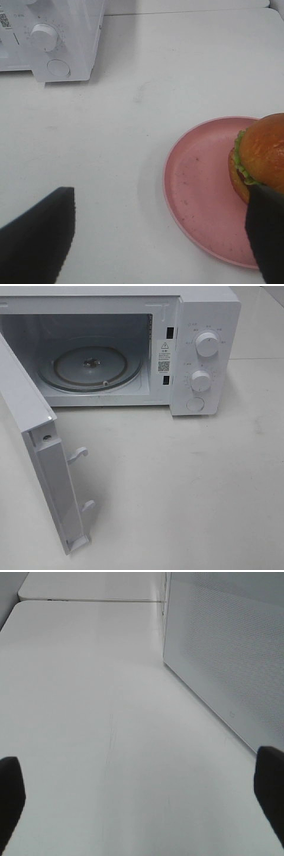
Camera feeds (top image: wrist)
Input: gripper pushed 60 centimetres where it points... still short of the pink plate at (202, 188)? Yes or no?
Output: no
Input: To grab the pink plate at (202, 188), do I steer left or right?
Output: right
